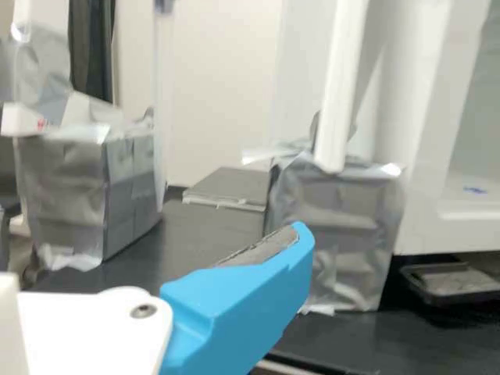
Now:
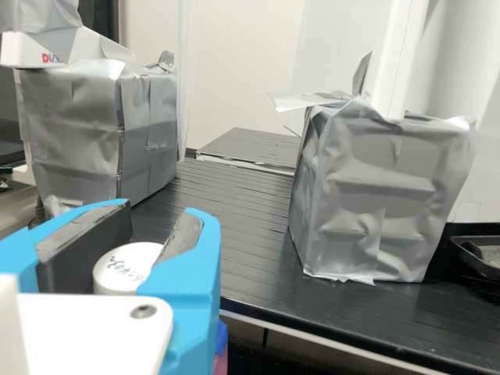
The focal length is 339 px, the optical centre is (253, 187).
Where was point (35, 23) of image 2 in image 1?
[32, 95]
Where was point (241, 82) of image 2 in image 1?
[228, 122]
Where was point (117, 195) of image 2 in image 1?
[104, 242]
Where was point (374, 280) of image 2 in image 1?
[335, 311]
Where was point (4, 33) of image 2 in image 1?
[5, 105]
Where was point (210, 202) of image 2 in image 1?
[191, 243]
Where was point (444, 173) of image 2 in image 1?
[383, 213]
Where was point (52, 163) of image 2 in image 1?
[46, 216]
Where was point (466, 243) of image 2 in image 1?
[414, 273]
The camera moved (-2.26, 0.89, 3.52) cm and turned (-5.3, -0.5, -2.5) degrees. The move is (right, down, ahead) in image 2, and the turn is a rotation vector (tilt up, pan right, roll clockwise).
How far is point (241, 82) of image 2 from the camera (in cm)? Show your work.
Same point in image 1: (228, 122)
Lens distortion: small
Without the rotation = (228, 122) rotated by (5.3, 0.5, 2.5) degrees = (234, 88)
Shift in x = 234 - 241 = -7 px, too small to triangulate
Depth ≈ 103.6 cm
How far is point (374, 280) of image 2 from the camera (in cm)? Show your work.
Same point in image 1: (335, 311)
Lens distortion: small
Without the rotation = (335, 311) rotated by (5.3, 0.5, 2.5) degrees = (331, 280)
Shift in x = 331 - 374 = -43 px
Pixels from centre = 331 - 253 = 78 px
Depth = (focal length · move right - pixels from centre · move ahead) / shift = (339 · (-2.26) - 78 · 3.52) / (-43) = (-766.14 - 274.56) / (-43) = -1040.7 / (-43) = 24.2 cm
